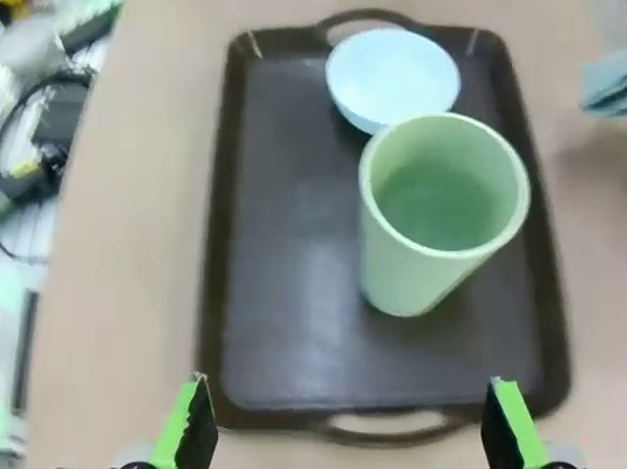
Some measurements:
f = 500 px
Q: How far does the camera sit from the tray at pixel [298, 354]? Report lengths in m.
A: Estimated at 0.372 m.
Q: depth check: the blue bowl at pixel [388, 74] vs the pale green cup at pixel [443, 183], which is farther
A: The blue bowl, I'd say.
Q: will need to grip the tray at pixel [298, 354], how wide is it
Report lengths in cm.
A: 28.2 cm
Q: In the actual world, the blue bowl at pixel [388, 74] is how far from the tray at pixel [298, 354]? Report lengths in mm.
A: About 246 mm, straight-line.
